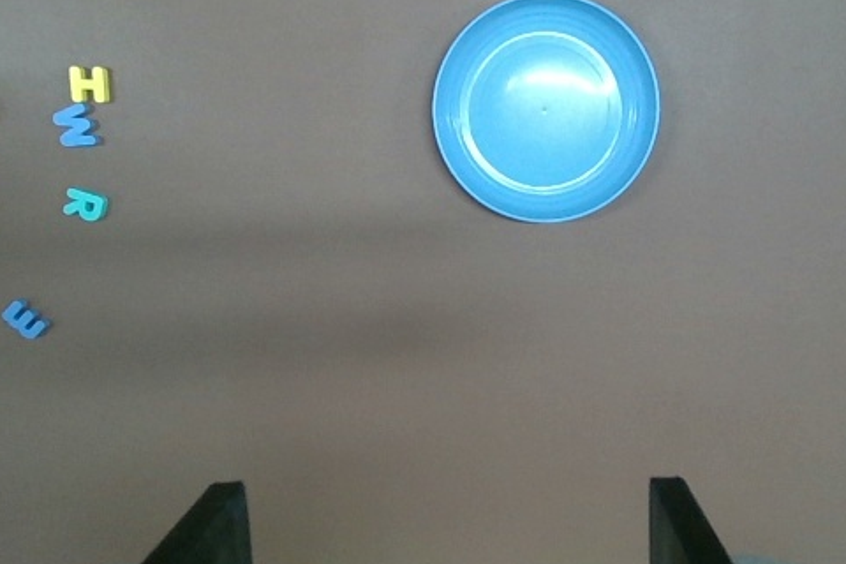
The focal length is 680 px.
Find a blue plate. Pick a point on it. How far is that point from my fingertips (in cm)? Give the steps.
Where the fingertips would meet: at (450, 488), depth: about 16.4 cm
Blue plate: at (549, 92), depth: about 60.7 cm
Forward = object depth - fingertip depth = 60.7 - 16.4 = 44.3 cm
Right of the fingertips: about 5.8 cm
Down from the fingertips: about -19.2 cm
Straight-line distance = sqrt(forward^2 + right^2 + down^2) = sqrt(44.3^2 + 5.8^2 + (-19.2)^2) = 48.6 cm
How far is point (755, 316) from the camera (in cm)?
64.9
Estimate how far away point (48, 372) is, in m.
0.660
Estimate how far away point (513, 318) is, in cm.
64.9
